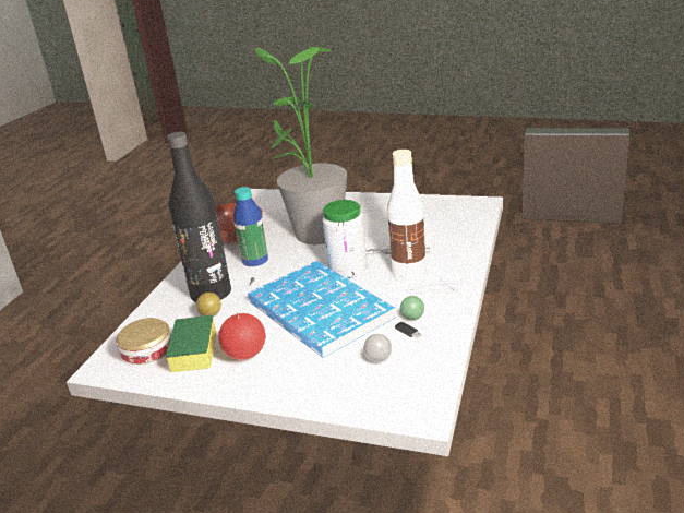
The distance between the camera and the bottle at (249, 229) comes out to 1269 mm.
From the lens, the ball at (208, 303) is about 1146 mm away.
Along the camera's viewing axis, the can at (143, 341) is 1069 mm out.
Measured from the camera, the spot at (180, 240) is 1157 mm away.
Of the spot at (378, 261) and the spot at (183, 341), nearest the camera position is the spot at (183, 341).
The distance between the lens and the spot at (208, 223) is 1146 mm.
